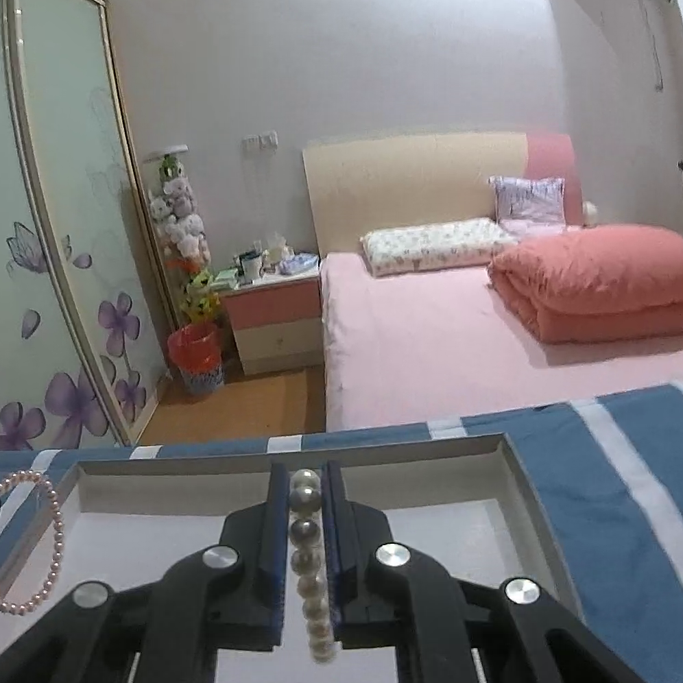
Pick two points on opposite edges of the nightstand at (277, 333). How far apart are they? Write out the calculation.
Real span ≈ 46.2 cm
Endpoints: (268, 274), (283, 369)
Apparent span = √((283 − 268)² + (369 − 274)²) = 96 px
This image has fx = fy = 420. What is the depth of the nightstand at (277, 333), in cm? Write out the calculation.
Distance from the camera = focal length × real span / apparent span = 420 × 46.2 / 96 = 202.1 cm
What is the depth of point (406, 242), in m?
1.72
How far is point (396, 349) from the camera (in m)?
1.12
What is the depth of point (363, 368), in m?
1.06
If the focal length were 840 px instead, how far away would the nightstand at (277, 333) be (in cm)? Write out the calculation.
Distance from the camera = focal length × real span / apparent span = 840 × 46.2 / 96 = 404.2 cm
